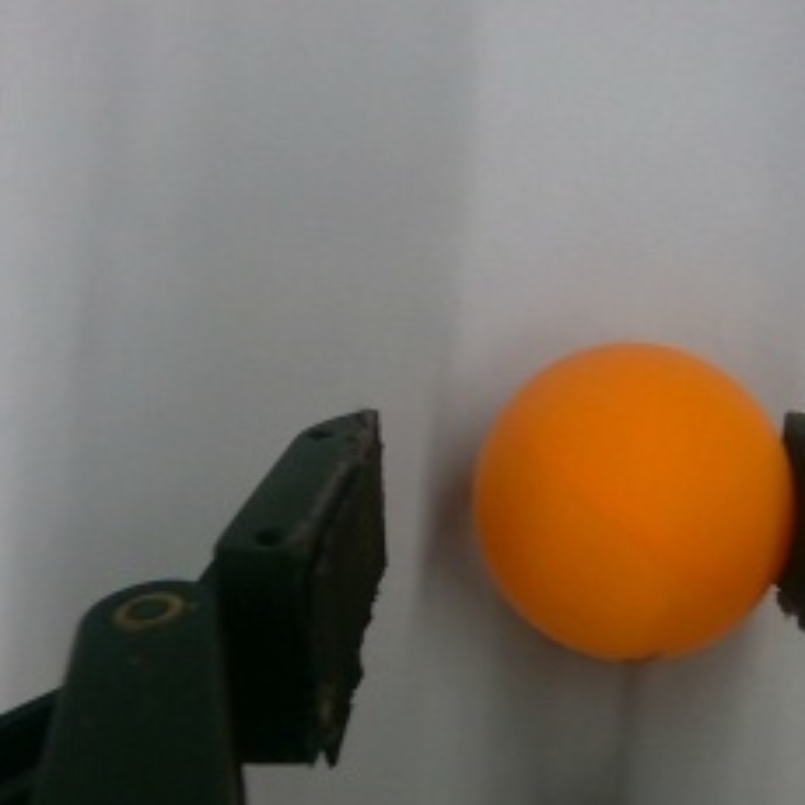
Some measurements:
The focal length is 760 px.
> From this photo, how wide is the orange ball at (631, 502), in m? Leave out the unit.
0.04
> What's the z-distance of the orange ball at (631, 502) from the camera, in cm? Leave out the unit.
9
